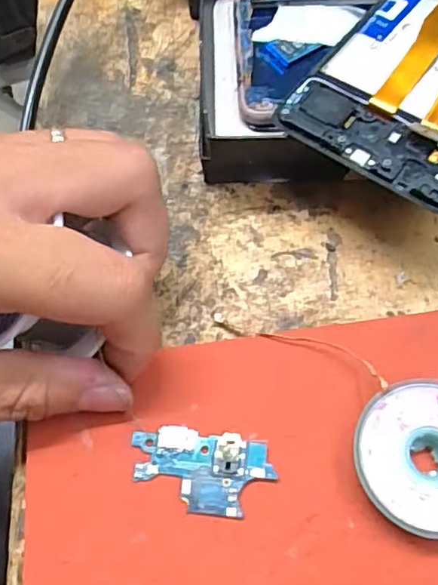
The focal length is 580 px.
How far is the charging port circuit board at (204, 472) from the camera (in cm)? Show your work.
Endpoints: (136, 463), (274, 482)
Actual size ≈ 4.4 cm
Size in the image = sqrt((274 - 136)^2 + (482 - 463)^2) = 139 px
Depth = focal length * actual size / size in the image = 580 * 4.4 / 139 = 18.4 cm
